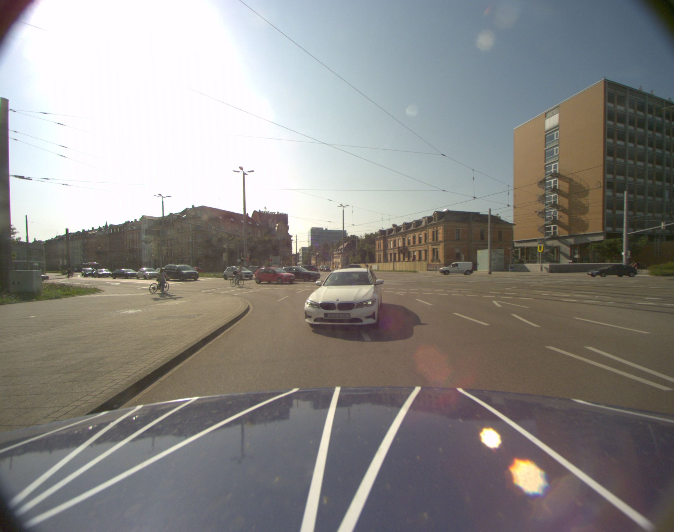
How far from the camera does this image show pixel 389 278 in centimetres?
2634

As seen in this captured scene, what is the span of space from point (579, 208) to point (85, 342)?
2970 inches

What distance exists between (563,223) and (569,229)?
184 centimetres

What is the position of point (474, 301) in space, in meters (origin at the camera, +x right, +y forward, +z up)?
(5.79, 10.09, -1.41)

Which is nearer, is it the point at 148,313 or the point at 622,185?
the point at 148,313

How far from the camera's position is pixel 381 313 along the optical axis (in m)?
7.95

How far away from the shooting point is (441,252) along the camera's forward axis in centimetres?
5306

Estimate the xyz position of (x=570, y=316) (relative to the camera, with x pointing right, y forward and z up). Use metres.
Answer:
(7.14, 7.29, -1.47)

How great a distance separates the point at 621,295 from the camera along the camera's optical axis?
38.5ft

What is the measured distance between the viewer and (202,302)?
11.6 meters

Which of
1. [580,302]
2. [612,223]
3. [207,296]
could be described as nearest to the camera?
[580,302]

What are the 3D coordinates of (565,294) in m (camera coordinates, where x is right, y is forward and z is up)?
(11.81, 12.30, -1.33)

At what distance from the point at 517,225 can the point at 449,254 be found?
27.9 metres

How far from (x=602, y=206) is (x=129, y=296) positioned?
75594mm

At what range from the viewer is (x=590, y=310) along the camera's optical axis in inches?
325

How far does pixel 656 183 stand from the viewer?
175 ft

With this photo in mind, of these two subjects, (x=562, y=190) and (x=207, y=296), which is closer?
(x=207, y=296)

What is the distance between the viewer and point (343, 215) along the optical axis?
5003 cm

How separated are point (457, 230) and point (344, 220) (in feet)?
85.3

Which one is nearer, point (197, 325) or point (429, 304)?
point (197, 325)

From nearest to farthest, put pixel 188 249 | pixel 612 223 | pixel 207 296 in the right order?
pixel 207 296, pixel 612 223, pixel 188 249

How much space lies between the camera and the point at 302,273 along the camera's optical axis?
76.0 ft

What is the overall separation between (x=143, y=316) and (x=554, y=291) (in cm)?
1964
